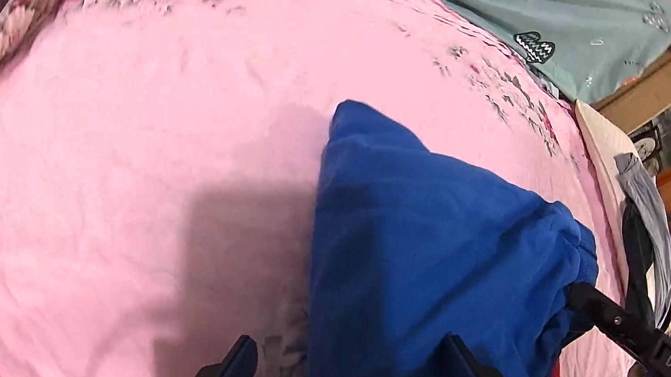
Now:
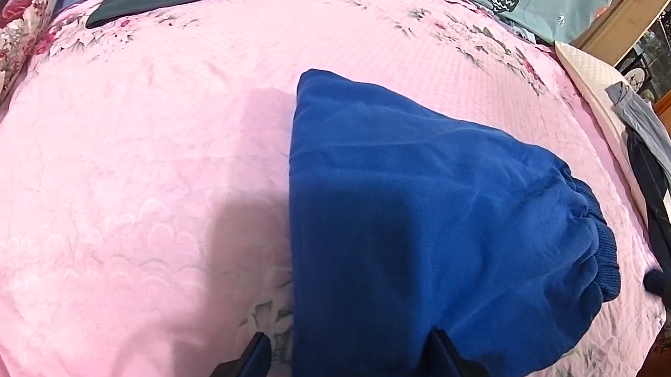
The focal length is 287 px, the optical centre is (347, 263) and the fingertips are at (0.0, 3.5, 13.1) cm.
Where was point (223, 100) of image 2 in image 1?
[259, 109]
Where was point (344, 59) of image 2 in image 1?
[381, 89]
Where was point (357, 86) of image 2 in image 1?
[389, 124]
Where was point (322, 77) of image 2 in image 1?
[358, 110]
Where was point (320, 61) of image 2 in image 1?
[359, 88]
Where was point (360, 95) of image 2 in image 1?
[391, 134]
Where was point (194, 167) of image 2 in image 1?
[219, 180]
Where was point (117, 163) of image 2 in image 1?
[137, 152]
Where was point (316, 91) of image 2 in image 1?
[350, 124]
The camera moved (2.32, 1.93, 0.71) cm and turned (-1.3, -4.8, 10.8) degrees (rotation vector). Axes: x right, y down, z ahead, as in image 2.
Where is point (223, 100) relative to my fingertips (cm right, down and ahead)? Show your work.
Match in image 1: (259, 109)
Lens distortion: too large to triangulate
Depth ≈ 17.6 cm
Right of the camera ≈ -9.4 cm
Down from the camera ≈ -12.3 cm
From the fingertips = (right, down, depth) − fingertips = (-9.4, -12.3, 17.6) − (0.0, 3.5, 13.1) = (-9.4, -15.8, 4.5) cm
If I closed now, would that point be between the fingertips? no
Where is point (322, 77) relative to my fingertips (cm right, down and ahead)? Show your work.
Match in image 1: (358, 110)
Lens distortion: too large to triangulate
Depth ≈ 15.6 cm
Right of the camera ≈ -1.7 cm
Down from the camera ≈ -12.0 cm
From the fingertips = (right, down, depth) − fingertips = (-1.7, -12.0, 15.6) − (0.0, 3.5, 13.1) = (-1.7, -15.5, 2.5) cm
If I closed now, would that point be between the fingertips? no
